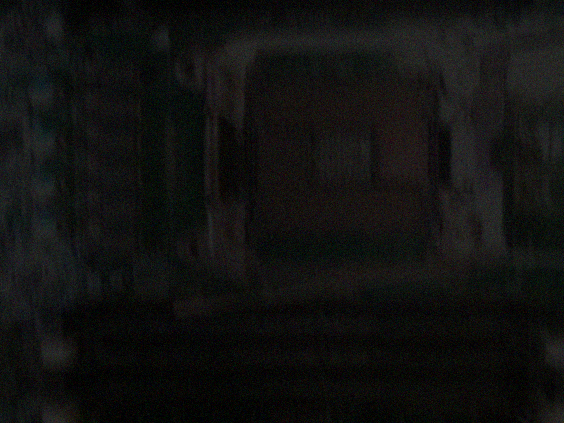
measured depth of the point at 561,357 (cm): 18.1
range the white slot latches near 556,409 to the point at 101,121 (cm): 16.2
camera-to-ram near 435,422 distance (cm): 17.8
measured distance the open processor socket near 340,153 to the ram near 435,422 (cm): 8.5
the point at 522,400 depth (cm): 19.1
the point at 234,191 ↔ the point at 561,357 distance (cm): 10.8
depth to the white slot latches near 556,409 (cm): 18.1
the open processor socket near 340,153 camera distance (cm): 19.5
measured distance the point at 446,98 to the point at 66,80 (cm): 11.9
